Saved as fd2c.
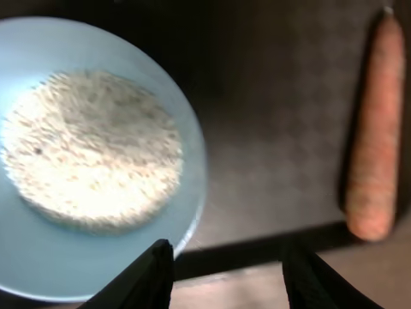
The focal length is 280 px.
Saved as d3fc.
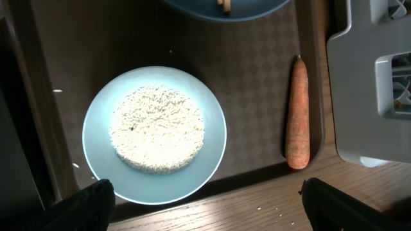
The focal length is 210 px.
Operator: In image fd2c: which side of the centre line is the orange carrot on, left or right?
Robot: right
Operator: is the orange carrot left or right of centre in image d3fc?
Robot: right
